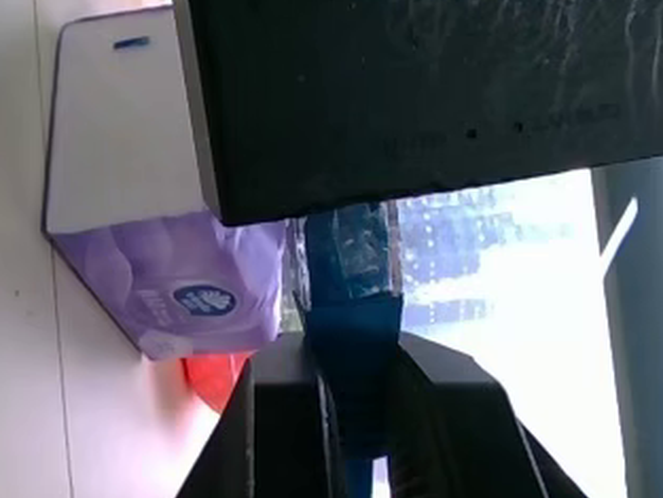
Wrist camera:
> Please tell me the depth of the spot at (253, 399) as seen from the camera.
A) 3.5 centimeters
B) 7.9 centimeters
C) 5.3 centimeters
B)
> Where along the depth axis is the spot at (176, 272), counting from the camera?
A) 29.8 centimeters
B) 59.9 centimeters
A)
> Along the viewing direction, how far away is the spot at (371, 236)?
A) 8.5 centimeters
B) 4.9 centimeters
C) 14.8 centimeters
A)
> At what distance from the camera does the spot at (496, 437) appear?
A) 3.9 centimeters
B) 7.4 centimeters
B)
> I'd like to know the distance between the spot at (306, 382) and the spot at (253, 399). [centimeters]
0.6 centimeters
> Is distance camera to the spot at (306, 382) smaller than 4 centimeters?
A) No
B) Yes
A)
